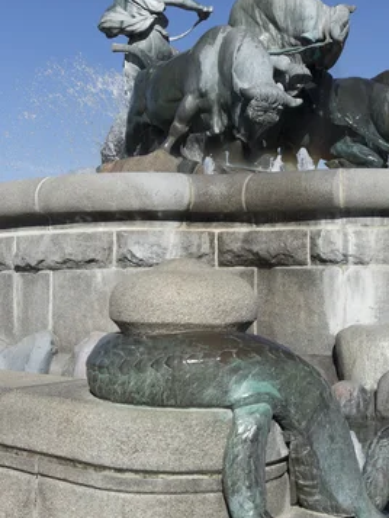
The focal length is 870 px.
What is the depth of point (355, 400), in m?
5.504
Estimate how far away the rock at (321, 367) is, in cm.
621.9
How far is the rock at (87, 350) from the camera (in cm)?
608.2
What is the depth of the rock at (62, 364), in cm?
647.1
